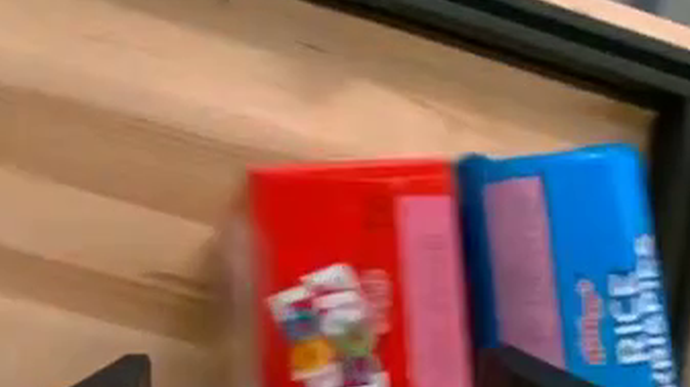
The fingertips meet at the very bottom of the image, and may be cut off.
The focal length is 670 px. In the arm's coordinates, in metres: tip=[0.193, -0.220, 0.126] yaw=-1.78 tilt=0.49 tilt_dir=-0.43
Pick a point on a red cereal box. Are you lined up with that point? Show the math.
Red cereal box: at (367, 338)
Going straight down, the gripper lands at: (303, 367)
Offset right in the image ≈ 0.012 m
Offset up in the image ≈ 0.006 m
Image right, in the arm's axes = (cos(yaw), sin(yaw)) = (cos(-1.78), sin(-1.78)) = (-0.208, -0.978)
Image up, in the arm's axes = (-sin(yaw), cos(yaw)) = (0.978, -0.208)
Move = offset right × image right + offset up × image up = 0.012 × (-0.208, -0.978) + 0.006 × (0.978, -0.208) = (0.003, -0.013) m
Target = tip + move = (0.193, -0.220) + (0.003, -0.013) = (0.196, -0.233) m
Length of the move = √(0.003² + (-0.013)²) = 0.013 m
Lined up (within 0.02 m)? 0.013 < 0.02, so yes
